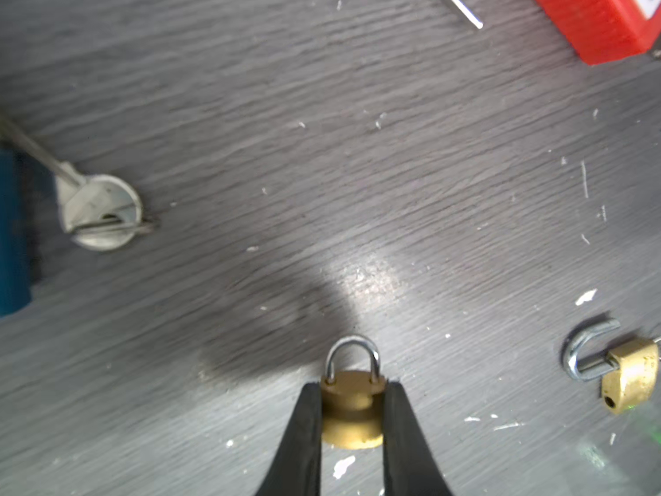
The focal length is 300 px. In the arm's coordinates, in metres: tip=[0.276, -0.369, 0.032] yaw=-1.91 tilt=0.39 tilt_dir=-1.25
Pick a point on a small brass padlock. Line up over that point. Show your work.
Small brass padlock: at (353, 421)
Going straight down, the gripper lands at: (347, 404)
Offset right in the picture ~ -0.002 m
Offset up in the picture ~ 0.002 m
Picture right, in the arm's axes = (cos(yaw), sin(yaw)) = (cos(-1.91), sin(-1.91)) = (-0.333, -0.943)
Picture up, in the arm's axes = (-sin(yaw), cos(yaw)) = (0.943, -0.333)
Move = offset right * picture right + offset up * picture up = -0.002 * (-0.333, -0.943) + 0.002 * (0.943, -0.333) = (0.003, 0.001) m
Target = tip + move = (0.276, -0.369) + (0.003, 0.001) = (0.279, -0.368) m
Length of the move = sqrt(0.003**2 + 0.001**2) = 0.003 m
Lined up already (within 0.02 m)? 0.003 < 0.02, so yes
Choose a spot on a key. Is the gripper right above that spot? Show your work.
Key: at (102, 213)
Going straight down, the gripper lands at: (347, 404)
Offset right in the picture ~ -0.061 m
Offset up in the picture ~ 0.057 m
Picture right, in the arm's axes = (cos(yaw), sin(yaw)) = (cos(-1.91), sin(-1.91)) = (-0.333, -0.943)
Picture up, in the arm's axes = (-sin(yaw), cos(yaw)) = (0.943, -0.333)
Move = offset right * picture right + offset up * picture up = -0.061 * (-0.333, -0.943) + 0.057 * (0.943, -0.333) = (0.074, 0.039) m
Target = tip + move = (0.276, -0.369) + (0.074, 0.039) = (0.350, -0.330) m
Length of the move = sqrt(0.074**2 + 0.039**2) = 0.084 m
Lined up (within 0.02 m)? 0.084 >= 0.02, so no
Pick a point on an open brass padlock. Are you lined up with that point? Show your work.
Open brass padlock: at (629, 375)
Going straight down, the gripper lands at: (347, 404)
Offset right in the picture ~ 0.161 m
Offset up in the picture ~ -0.036 m (measured in the arm's xy plane; from this camera angle, the point appears above the landing spot)
Picture right, in the arm's axes = (cos(yaw), sin(yaw)) = (cos(-1.91), sin(-1.91)) = (-0.333, -0.943)
Picture up, in the arm's axes = (-sin(yaw), cos(yaw)) = (0.943, -0.333)
Move = offset right * picture right + offset up * picture up = 0.161 * (-0.333, -0.943) + (-0.036) * (0.943, -0.333) = (-0.088, -0.140) m
Target = tip + move = (0.276, -0.369) + (-0.088, -0.140) = (0.188, -0.509) m
Length of the move = sqrt((-0.088)**2 + (-0.140)**2) = 0.165 m
Lined up (within 0.02 m)? 0.165 >= 0.02, so no
